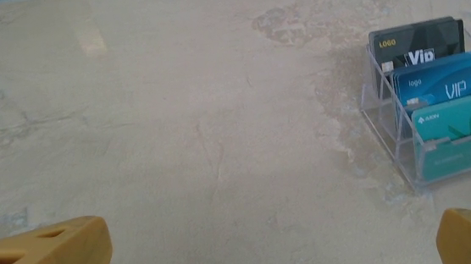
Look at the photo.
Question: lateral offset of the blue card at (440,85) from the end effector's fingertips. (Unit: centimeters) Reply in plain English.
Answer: The lateral move that lines the hand up with the blue card at (440,85) is 14.4 cm right.

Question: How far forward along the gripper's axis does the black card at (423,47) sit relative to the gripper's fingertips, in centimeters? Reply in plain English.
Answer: Counting only the direction the gripper points, the black card at (423,47) is ahead of the jaw tips by 21.6 cm.

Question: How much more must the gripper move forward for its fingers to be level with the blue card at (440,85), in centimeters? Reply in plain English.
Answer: Along the tool axis, the blue card at (440,85) sits beyond the tool tip by 18.9 cm.

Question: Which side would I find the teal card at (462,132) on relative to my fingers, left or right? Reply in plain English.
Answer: With respect to the fingers, the teal card at (462,132) is located on the right.

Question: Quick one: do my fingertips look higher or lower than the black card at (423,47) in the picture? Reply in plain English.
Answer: In the picture, the fingertips appear lower than the black card at (423,47).

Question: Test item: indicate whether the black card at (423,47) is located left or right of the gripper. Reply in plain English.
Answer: In the photo, the black card at (423,47) is found to the right of the gripper.

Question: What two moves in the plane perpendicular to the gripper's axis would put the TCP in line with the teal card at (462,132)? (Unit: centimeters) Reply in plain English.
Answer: In the tool frame, pointing the fingers straight at the teal card at (462,132) calls for a shift of 15.6 cm right and 6.4 cm down.

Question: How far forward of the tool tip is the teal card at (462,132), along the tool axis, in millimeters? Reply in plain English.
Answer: The forward offset of the teal card at (462,132) from the gripper's fingertips along the gripper's pointing direction is 162 mm.

